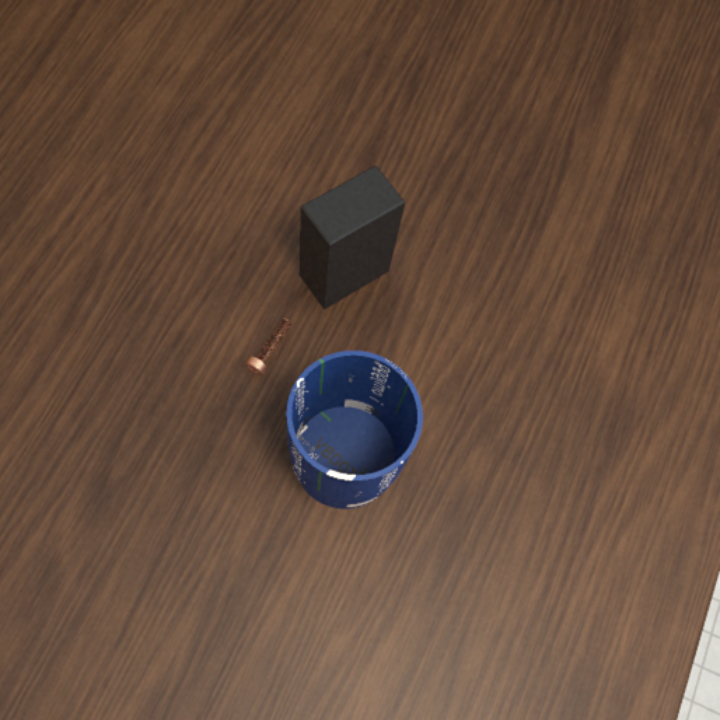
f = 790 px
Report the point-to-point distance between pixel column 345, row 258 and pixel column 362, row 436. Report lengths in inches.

~3.1 inches

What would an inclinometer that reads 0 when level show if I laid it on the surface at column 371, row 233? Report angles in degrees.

~90°

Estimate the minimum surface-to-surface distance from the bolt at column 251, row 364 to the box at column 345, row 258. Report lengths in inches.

~0.7 inches

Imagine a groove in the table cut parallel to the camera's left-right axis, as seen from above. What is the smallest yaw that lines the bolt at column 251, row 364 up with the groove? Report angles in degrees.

~59°

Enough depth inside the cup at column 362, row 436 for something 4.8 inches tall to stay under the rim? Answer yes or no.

No

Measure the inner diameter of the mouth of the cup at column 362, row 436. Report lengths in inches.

~1.9 inches

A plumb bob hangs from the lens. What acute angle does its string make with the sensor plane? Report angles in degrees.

~68°

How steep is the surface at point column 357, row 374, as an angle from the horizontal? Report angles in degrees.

~89°

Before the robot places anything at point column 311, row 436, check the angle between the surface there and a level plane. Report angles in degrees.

~0°

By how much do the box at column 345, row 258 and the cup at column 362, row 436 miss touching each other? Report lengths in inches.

~1.9 inches

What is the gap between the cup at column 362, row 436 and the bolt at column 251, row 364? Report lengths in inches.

~1.2 inches

